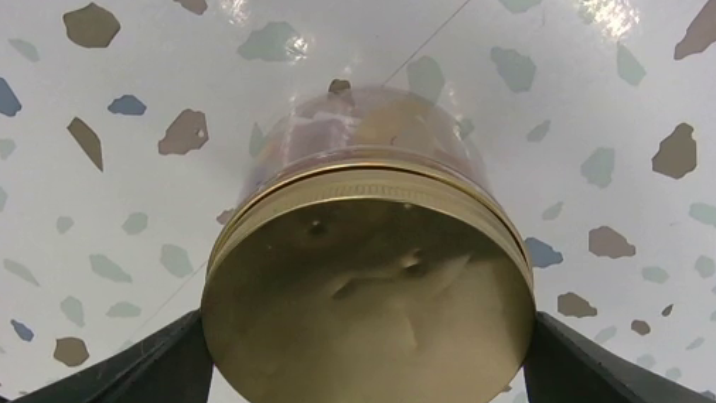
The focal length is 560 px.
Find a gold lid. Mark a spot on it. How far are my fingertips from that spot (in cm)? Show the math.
Where the fingertips would meet: pixel (368, 324), depth ≈ 14.9 cm
Gold lid: pixel (370, 306), depth ≈ 12.8 cm
Forward = object depth - fingertip depth = 12.8 - 14.9 = -2.1 cm
Right of the fingertips ≈ 0.1 cm
Down from the fingertips ≈ -0.7 cm
Straight-line distance = sqrt(forward^2 + right^2 + down^2) = sqrt((-2.1)^2 + 0.1^2 + (-0.7)^2) = 2.2 cm
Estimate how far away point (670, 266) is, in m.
0.210
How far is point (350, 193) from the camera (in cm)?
11.3
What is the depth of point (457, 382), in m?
0.142
